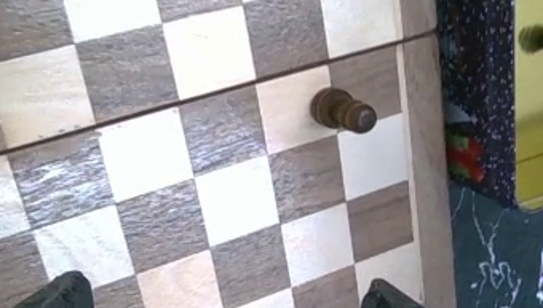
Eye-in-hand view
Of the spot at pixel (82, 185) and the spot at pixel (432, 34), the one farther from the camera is the spot at pixel (432, 34).
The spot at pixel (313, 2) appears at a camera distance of 0.262m.
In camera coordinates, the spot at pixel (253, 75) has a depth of 0.258m.
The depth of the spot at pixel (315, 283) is 0.292m.
